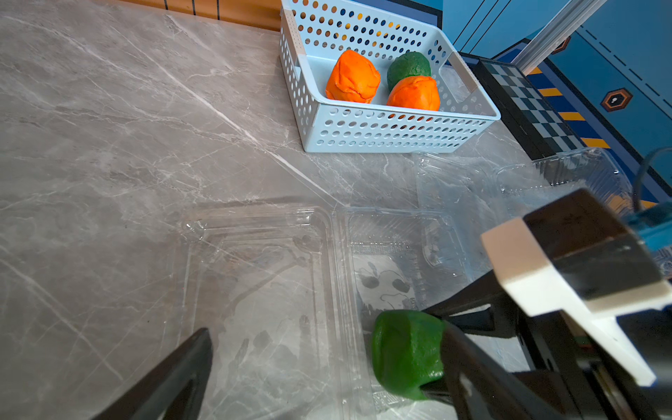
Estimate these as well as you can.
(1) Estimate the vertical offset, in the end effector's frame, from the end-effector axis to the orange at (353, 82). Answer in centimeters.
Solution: The gripper's vertical error to the orange at (353, 82), expressed in its own frame, is 8.5 cm up.
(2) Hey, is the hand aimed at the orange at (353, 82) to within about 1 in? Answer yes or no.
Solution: No
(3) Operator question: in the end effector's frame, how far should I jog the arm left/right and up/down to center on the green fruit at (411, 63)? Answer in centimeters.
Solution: It's 13.0 cm to the right and 11.0 cm up in the gripper's frame.
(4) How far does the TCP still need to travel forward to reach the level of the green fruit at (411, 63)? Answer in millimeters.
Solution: Approximately 369 mm.
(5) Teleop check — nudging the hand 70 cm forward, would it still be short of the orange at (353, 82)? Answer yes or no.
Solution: No
